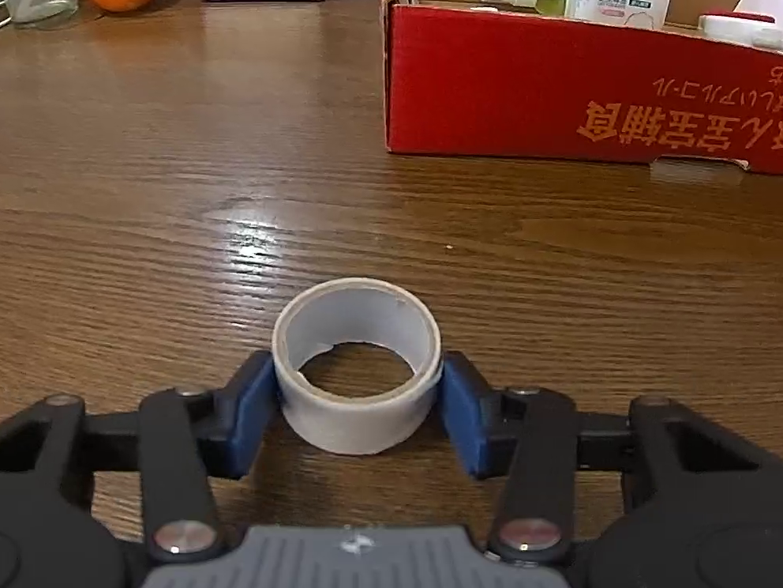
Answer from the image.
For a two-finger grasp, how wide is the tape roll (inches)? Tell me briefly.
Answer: 1.6 in wide.
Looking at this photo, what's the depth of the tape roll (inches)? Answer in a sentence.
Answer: The tape roll sits about 6.6 in away.
